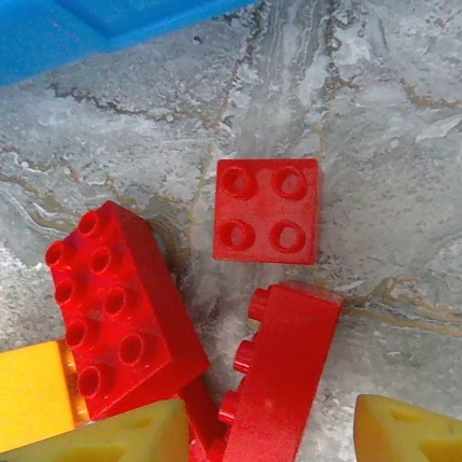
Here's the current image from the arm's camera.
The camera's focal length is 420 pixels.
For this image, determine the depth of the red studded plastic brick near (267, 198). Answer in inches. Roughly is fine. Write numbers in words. five inches
